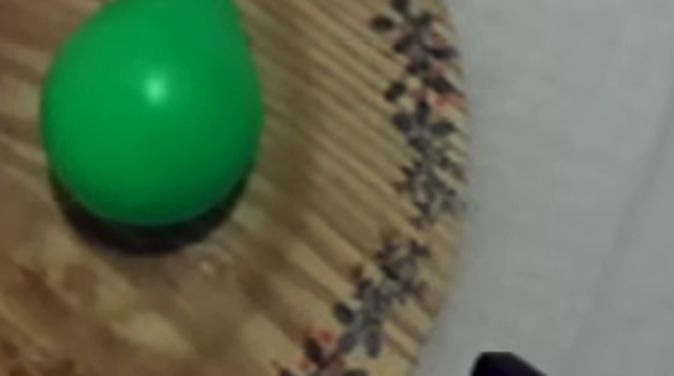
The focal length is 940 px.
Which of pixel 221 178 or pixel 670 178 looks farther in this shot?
pixel 670 178

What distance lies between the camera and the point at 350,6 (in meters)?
0.321

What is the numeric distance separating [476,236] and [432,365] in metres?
0.045

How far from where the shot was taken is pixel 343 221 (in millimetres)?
303

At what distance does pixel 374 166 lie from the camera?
30.7 centimetres

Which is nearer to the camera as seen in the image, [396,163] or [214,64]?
[214,64]

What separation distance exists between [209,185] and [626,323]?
150 mm

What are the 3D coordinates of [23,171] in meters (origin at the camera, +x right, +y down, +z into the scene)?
(-0.106, -0.006, 0.306)

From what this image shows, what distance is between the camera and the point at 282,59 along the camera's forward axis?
0.319m

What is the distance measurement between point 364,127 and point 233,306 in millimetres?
73

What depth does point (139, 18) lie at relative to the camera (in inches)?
10.21

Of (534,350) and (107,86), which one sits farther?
(534,350)

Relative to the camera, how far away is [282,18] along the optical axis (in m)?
0.321

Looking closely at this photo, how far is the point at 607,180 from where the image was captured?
32.0cm

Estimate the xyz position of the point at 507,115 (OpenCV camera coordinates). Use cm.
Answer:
(6.0, -2.5, 32.5)

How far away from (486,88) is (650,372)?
0.114m

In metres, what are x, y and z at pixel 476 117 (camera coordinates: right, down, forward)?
(0.049, -0.024, 0.324)

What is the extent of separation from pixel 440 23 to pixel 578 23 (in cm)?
5.8

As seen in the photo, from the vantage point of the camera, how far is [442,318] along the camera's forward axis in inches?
12.00

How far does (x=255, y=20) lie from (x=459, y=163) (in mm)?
86

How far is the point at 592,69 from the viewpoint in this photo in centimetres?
33.2
